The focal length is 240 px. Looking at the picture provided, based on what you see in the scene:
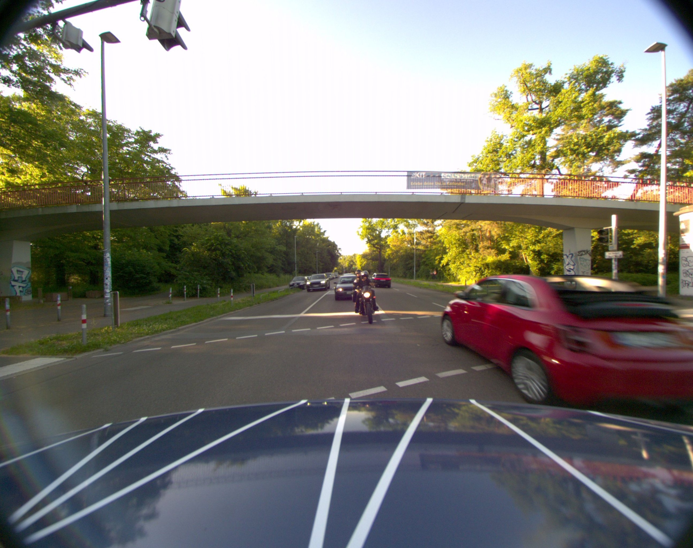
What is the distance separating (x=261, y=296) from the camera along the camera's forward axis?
17602mm

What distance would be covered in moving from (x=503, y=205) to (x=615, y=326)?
1328 cm

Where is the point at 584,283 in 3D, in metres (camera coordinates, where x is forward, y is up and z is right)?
(14.54, -0.41, 14.11)

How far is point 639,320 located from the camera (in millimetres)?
1845

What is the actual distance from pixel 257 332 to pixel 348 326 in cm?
276

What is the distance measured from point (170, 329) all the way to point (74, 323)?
2611mm

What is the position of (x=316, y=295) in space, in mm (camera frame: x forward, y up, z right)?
(18631, -1459, -2377)

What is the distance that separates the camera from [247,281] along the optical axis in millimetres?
22391

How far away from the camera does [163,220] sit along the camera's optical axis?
14.7 meters

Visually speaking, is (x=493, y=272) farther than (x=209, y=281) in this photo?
Yes

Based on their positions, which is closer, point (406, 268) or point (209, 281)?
point (209, 281)

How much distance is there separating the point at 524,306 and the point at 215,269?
20.4 metres

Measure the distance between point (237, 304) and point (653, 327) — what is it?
1489 cm

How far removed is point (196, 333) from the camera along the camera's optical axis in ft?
25.0

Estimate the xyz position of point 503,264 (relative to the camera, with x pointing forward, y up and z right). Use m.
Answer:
(25.03, 1.28, 16.04)

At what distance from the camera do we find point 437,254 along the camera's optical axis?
105ft

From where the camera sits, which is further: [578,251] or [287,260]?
[287,260]

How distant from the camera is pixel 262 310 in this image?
12.2 m

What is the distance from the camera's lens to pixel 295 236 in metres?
53.6

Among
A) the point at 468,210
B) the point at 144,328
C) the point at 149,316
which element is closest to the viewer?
the point at 144,328

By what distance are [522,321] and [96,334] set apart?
35.2 ft

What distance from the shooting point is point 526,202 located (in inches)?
510

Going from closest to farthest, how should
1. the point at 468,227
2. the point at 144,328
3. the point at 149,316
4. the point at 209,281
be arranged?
the point at 144,328 < the point at 149,316 < the point at 209,281 < the point at 468,227
